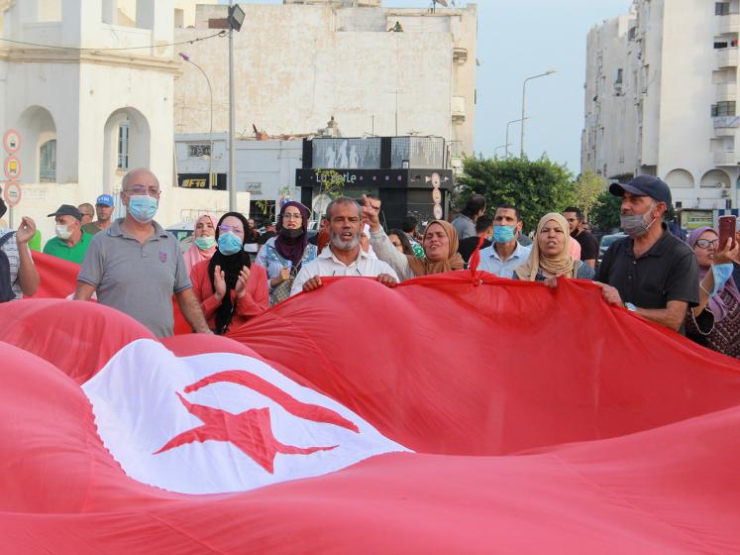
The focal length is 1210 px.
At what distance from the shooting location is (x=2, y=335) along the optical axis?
18.1ft

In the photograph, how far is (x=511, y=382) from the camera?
21.6 feet

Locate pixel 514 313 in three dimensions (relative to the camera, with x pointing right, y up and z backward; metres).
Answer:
(0.83, -0.21, -6.98)

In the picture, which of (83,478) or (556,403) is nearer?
(83,478)

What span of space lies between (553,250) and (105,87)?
103 feet

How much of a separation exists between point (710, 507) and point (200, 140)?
181 feet

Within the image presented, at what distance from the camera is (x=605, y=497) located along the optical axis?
418 cm

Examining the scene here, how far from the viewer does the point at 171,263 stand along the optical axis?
23.2ft

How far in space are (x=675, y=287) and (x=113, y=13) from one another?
35.6 m

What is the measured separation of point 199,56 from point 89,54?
106 feet

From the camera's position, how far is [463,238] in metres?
13.3

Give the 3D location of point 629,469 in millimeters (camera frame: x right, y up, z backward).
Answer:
(966, -714, -4514)

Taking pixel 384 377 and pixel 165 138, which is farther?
pixel 165 138

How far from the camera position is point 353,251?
7.75 m

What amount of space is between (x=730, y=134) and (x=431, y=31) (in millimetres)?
20478

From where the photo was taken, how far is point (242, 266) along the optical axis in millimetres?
8550

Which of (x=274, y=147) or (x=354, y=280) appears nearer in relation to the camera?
(x=354, y=280)

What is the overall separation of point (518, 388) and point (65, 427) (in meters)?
2.95

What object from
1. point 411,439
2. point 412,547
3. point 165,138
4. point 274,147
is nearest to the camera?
point 412,547

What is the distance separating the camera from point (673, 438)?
4.73 meters

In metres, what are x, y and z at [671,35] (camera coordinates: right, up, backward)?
(19.61, 15.77, -78.98)

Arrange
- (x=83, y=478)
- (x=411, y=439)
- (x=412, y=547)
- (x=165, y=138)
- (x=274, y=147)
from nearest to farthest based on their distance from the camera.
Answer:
(x=412, y=547)
(x=83, y=478)
(x=411, y=439)
(x=165, y=138)
(x=274, y=147)

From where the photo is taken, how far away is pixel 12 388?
13.9 ft
